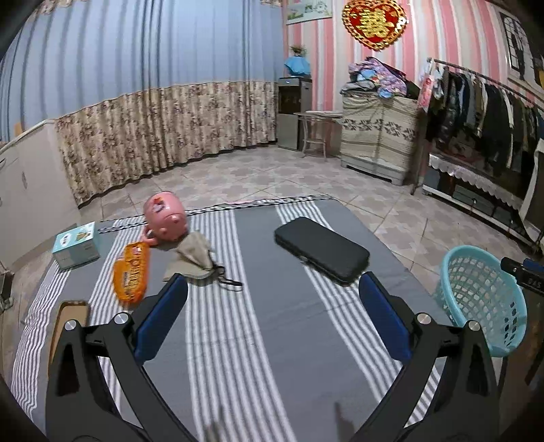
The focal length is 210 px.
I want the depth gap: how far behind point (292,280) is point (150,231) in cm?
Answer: 8.1 cm
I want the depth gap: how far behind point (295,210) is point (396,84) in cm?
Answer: 99.8 cm
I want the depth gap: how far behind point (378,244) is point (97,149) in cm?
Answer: 112.2 cm
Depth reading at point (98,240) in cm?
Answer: 32.6 cm
